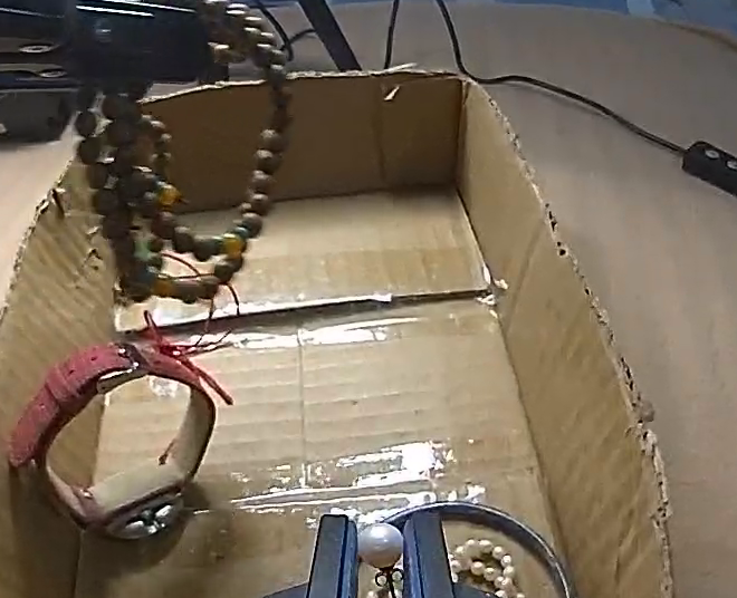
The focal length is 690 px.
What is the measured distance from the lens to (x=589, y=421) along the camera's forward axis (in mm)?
184

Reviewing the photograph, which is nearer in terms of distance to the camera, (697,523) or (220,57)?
(220,57)

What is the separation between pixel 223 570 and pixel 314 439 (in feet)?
0.18

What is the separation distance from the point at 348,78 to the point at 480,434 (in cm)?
16.2

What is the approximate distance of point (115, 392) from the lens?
0.810 feet

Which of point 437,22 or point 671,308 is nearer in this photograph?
point 671,308

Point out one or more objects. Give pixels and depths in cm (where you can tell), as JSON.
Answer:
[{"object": "open cardboard box", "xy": [572, 286], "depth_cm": 19.8}, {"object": "pearl earring", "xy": [380, 543]}]

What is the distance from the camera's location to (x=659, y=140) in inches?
14.16

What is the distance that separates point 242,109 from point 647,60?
0.31m

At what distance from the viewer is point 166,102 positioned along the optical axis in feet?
0.94

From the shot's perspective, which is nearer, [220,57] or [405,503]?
[220,57]

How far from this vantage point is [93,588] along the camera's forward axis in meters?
0.19

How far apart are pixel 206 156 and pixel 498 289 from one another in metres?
0.14

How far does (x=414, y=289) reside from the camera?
0.896ft

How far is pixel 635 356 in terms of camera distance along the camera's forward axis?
0.822 feet

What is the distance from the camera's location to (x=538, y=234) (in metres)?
0.22

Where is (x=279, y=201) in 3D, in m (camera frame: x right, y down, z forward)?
(-0.042, -0.046, 0.321)

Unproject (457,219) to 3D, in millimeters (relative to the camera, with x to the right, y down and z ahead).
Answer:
(39, -36, 304)
